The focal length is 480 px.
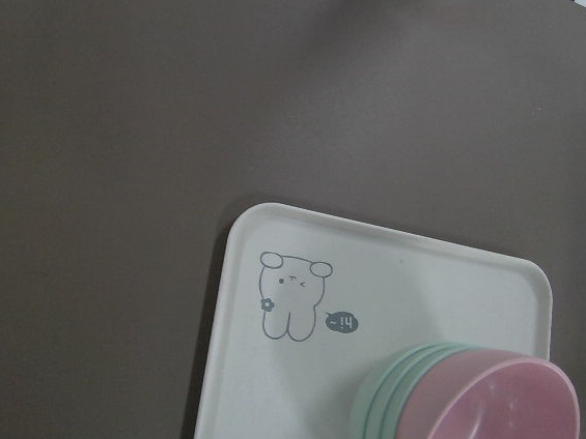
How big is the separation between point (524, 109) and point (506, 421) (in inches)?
11.47

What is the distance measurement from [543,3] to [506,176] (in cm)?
19.7

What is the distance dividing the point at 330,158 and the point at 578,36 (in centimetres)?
33.1

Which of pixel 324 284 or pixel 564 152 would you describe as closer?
pixel 324 284

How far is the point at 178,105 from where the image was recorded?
351 mm

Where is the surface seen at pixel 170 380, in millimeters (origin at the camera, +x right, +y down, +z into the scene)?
(-84, 110, 330)

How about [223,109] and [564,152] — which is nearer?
[223,109]

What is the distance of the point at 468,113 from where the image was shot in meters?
0.446

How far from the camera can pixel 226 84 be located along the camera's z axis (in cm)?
36.5

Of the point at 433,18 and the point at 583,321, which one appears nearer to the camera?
the point at 433,18

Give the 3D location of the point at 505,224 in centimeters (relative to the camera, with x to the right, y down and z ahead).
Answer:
(19.7, 0.4, 44.9)

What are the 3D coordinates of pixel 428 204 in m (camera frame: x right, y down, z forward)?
(0.118, -0.013, 0.420)

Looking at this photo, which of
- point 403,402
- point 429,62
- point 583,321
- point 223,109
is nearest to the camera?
point 403,402

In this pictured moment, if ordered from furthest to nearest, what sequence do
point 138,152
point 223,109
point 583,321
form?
point 583,321 > point 223,109 > point 138,152

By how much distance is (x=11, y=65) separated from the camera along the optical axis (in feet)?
1.030

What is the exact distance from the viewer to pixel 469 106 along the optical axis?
44.7cm

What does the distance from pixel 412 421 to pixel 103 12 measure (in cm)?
33.6

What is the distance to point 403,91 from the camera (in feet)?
1.387

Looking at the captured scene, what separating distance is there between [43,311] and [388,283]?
0.254 meters

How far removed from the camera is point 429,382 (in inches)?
11.29

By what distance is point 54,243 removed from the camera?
313mm

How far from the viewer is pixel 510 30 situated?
1.559 ft

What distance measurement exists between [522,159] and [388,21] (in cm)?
18.4
